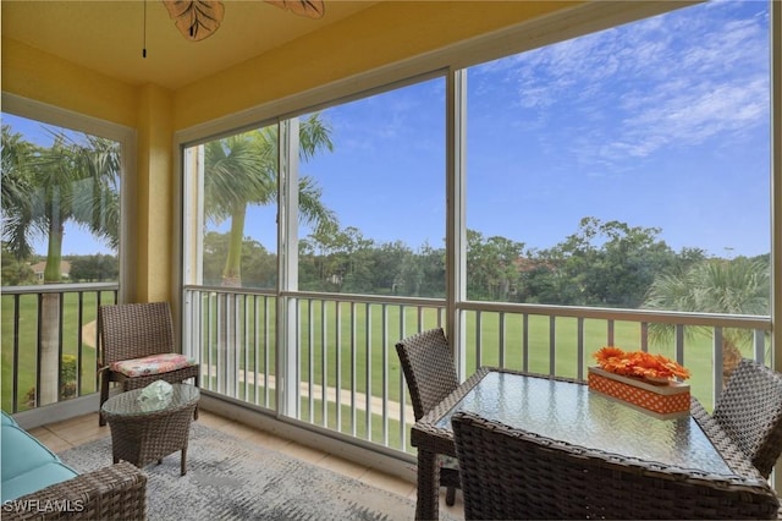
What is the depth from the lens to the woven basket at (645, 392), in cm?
119.3
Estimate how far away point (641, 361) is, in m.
1.28
